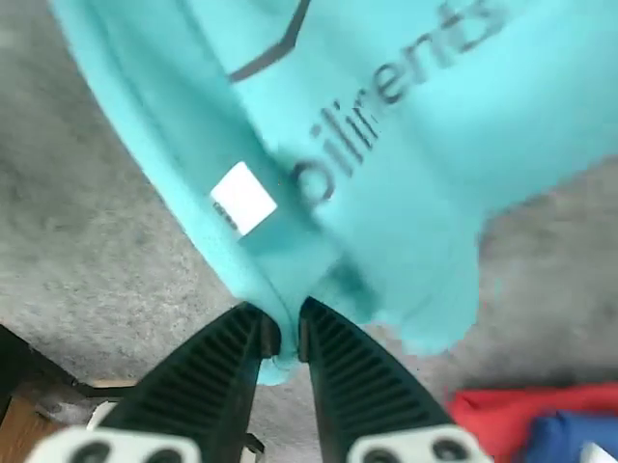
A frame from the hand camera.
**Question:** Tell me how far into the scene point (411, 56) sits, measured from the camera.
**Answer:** That's 0.145 m.

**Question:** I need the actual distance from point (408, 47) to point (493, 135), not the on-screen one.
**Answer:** About 0.044 m apart.

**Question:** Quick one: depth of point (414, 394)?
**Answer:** About 0.089 m.

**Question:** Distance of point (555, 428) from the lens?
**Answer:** The camera is 0.192 m from point (555, 428).

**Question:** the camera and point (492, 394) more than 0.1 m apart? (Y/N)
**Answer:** Y

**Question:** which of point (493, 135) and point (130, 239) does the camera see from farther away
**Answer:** Point (130, 239) is more distant.

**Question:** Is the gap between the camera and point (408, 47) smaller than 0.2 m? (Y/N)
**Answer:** Y

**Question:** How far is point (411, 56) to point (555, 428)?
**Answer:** About 0.169 m.

